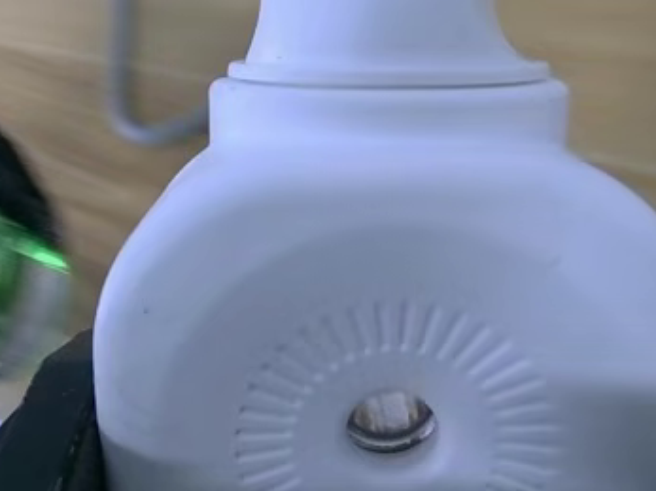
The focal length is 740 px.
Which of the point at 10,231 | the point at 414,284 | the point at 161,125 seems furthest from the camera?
the point at 161,125

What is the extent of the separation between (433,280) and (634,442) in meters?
0.024

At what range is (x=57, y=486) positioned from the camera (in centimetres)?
6.0

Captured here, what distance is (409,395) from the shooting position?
6.8 cm

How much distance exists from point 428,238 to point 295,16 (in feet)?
0.078

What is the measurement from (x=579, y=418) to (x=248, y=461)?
3.0cm

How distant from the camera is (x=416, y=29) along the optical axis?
66 mm

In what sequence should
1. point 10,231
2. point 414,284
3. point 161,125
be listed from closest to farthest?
point 414,284 < point 10,231 < point 161,125

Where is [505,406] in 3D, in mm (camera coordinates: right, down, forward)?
(16, 15, 67)

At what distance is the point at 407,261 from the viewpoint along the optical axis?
0.064 metres

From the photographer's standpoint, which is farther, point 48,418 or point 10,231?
point 10,231

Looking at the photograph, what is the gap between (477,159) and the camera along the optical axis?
66 millimetres

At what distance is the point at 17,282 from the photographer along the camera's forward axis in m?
0.190

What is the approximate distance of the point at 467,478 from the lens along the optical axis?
69 mm

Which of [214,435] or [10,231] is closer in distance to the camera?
[214,435]

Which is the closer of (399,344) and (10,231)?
(399,344)

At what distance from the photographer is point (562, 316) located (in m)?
0.065

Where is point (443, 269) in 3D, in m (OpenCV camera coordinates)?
(0.010, 0.002, 0.064)

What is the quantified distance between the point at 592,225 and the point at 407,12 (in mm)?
25

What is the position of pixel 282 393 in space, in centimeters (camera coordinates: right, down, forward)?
(-0.4, 1.3, 6.6)

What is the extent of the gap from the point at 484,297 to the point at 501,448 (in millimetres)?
15

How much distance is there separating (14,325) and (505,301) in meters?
0.161

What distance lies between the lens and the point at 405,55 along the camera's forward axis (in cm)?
6.6
